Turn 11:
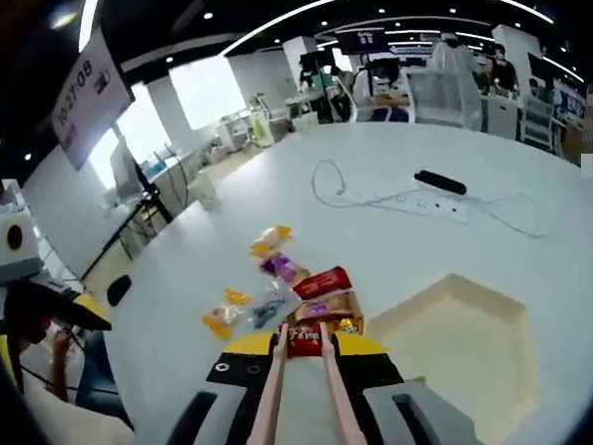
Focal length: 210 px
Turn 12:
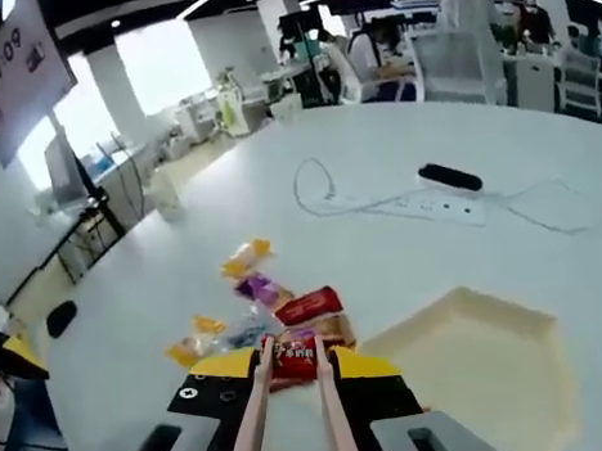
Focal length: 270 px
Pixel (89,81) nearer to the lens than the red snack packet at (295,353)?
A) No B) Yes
A)

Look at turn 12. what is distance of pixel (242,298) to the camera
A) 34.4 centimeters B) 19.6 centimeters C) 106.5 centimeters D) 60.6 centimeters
A)

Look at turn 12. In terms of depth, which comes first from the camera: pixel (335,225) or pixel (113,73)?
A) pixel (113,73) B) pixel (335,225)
B)

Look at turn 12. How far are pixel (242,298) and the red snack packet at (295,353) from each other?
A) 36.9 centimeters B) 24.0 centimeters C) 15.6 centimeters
B)

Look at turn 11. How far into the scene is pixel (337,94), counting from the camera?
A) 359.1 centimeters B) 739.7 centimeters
A)

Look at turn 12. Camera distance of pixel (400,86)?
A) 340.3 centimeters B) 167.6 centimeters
B)

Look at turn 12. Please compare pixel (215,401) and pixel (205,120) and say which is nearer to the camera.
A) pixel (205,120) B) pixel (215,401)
B)

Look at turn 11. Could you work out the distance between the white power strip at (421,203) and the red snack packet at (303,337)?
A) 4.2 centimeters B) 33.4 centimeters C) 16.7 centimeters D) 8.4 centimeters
B)

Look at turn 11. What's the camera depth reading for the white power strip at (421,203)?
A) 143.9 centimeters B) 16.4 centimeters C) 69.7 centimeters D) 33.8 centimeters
D)

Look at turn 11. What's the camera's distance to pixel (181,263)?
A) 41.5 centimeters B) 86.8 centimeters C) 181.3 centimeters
A)

